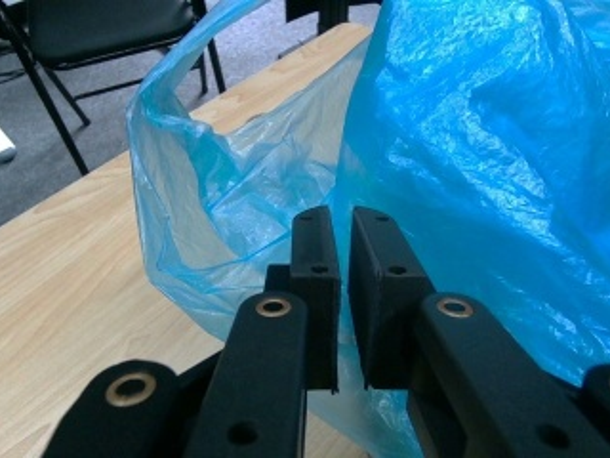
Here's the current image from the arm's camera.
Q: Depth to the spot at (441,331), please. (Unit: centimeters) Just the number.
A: 7
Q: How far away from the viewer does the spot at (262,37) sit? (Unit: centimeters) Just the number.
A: 174
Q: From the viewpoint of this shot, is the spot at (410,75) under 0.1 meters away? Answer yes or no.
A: No.
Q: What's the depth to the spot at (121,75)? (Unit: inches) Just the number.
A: 61
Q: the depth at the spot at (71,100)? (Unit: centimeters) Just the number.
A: 127
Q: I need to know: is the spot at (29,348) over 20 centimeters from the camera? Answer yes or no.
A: Yes.
